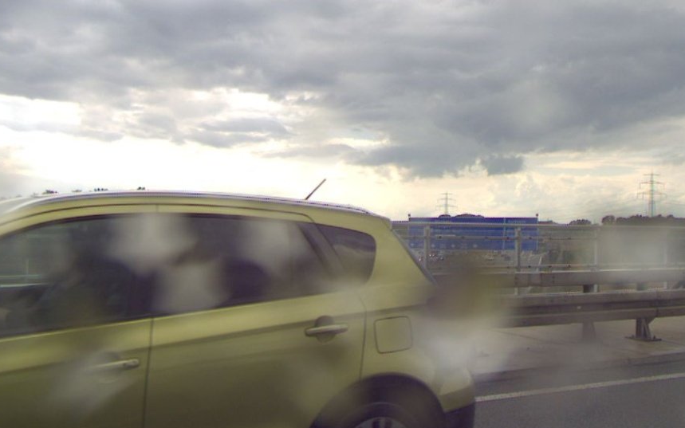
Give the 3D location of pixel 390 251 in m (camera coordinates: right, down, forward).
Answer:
(0.23, 0.17, 3.81)

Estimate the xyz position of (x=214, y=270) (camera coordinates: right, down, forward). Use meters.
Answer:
(-0.56, 0.24, 3.46)

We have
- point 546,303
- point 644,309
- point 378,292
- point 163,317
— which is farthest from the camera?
point 644,309

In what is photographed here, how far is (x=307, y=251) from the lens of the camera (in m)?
4.05

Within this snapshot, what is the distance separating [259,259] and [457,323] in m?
1.04

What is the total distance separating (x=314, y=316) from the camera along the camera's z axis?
140 inches

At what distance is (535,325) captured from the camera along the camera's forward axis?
4089 millimetres

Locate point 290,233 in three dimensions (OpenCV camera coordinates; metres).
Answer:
(-0.24, 0.09, 3.66)

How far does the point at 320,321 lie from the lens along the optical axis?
3.54 metres

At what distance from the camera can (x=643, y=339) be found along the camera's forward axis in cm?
887

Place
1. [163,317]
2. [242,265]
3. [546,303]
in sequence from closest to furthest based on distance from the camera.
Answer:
[163,317] < [242,265] < [546,303]

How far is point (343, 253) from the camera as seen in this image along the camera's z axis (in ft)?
13.5

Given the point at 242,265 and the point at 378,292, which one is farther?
the point at 378,292

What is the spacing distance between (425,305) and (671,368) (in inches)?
193

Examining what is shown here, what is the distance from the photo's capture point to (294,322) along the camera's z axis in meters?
3.45

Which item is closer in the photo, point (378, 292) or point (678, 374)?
point (378, 292)

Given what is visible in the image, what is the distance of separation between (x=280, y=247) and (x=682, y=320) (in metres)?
8.21

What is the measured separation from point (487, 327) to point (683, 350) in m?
5.60

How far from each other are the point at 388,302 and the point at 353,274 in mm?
259

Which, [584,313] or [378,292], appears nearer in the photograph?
[378,292]

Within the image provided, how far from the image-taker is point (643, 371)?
7.62 meters

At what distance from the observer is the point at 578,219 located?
43.9ft

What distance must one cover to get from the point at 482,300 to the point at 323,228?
902 mm
